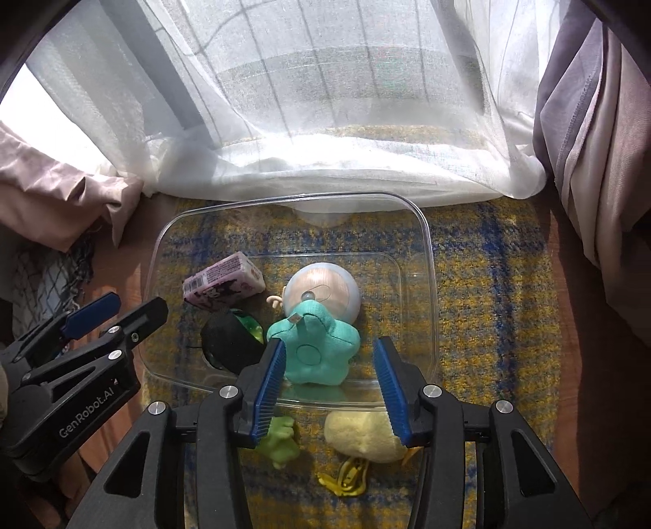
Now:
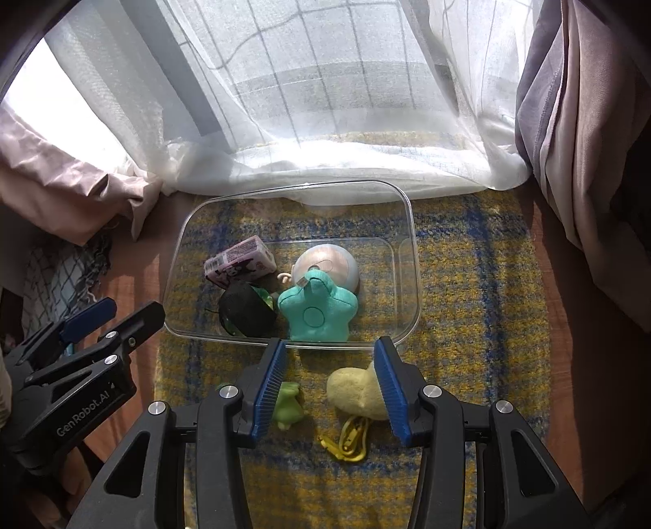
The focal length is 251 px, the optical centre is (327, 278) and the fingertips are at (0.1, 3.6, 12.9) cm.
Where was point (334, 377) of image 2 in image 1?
[333, 420]
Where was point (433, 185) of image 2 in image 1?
[446, 191]
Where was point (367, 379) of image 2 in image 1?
[369, 426]
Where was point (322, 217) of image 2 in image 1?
[317, 227]
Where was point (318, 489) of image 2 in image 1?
[317, 519]
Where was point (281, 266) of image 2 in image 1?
[271, 285]
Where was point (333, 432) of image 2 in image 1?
[331, 467]
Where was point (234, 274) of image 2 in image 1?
[217, 296]
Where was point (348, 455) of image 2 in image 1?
[348, 490]
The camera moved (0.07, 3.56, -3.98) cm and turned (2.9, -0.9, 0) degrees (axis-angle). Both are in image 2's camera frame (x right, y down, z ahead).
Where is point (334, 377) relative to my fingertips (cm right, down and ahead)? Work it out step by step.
Same point in image 1: (333, 420)
Lens distortion: too large to triangulate
Depth by eye ~ 21.2 cm
Right of the camera ~ 0.6 cm
Down from the camera ~ 8.9 cm
From the fingertips = (right, down, depth) - fingertips = (0.6, 8.9, 21.2) - (0.1, 3.6, 12.9) = (0.5, 5.3, 8.3) cm
Would the fingertips close on that exact spot? no
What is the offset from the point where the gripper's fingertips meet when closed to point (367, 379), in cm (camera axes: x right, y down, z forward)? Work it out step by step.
Same point in image 1: (369, 426)
Lens distortion: too large to triangulate
Depth by eye ~ 19.8 cm
Right of the camera ~ 3.3 cm
Down from the camera ~ 8.6 cm
From the fingertips = (right, down, depth) - fingertips = (3.3, 8.6, 19.8) - (0.1, 3.6, 12.9) = (3.2, 5.0, 6.9) cm
Would the fingertips close on that exact spot? no
